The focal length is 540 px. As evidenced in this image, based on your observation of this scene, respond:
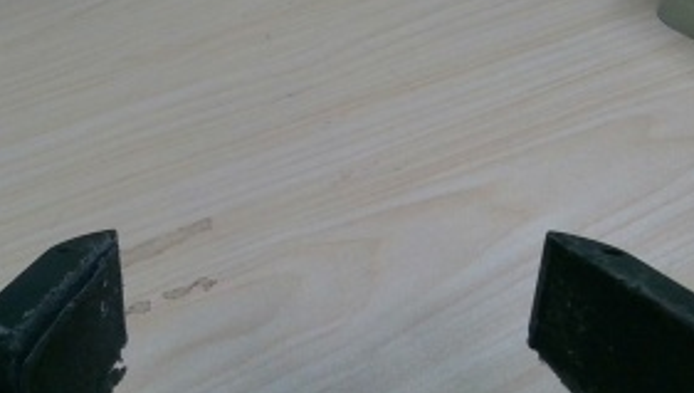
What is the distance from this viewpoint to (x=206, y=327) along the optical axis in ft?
0.557

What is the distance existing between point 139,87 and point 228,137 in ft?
0.211

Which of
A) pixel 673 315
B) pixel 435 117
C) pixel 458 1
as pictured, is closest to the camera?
pixel 673 315

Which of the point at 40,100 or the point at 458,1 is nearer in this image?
the point at 40,100

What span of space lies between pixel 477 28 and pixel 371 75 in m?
0.062

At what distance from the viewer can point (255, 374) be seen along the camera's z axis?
0.159 m

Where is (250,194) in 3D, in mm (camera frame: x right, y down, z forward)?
(-38, -1, 208)

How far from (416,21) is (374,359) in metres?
0.187

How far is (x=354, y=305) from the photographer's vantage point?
174 mm

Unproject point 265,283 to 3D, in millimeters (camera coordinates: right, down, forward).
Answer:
(-28, 30, 181)

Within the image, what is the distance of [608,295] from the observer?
8.6 centimetres

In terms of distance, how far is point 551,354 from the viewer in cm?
10.0

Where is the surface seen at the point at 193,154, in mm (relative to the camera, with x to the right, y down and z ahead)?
(-66, -18, 226)

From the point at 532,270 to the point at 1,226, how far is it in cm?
20.1

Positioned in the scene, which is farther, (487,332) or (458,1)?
(458,1)

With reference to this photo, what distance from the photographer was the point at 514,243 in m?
0.189

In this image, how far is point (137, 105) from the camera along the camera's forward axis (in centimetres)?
25.0

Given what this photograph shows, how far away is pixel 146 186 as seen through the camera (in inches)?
8.40

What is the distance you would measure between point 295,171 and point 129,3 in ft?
0.600

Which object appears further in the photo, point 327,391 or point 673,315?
point 327,391

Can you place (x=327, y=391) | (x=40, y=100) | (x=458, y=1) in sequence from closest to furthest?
(x=327, y=391) < (x=40, y=100) < (x=458, y=1)

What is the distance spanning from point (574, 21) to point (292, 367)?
21.7cm

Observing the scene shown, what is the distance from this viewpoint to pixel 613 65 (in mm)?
252
